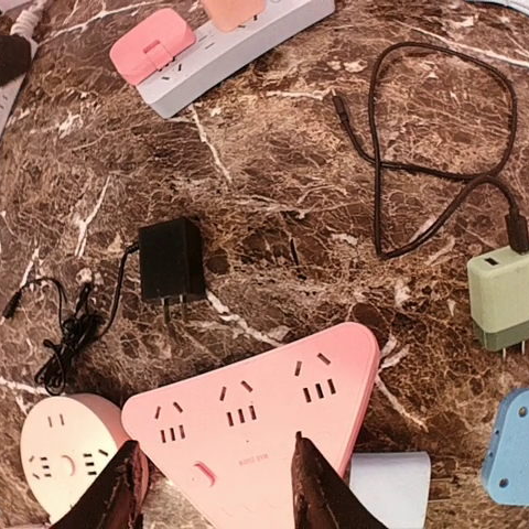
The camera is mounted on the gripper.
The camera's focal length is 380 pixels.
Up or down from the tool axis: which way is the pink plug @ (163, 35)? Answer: up
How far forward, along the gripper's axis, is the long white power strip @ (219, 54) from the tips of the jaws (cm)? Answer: 22.7 cm
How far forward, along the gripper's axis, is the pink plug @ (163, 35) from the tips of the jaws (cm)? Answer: 23.9 cm
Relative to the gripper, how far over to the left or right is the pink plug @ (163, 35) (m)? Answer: left by 0.041 m
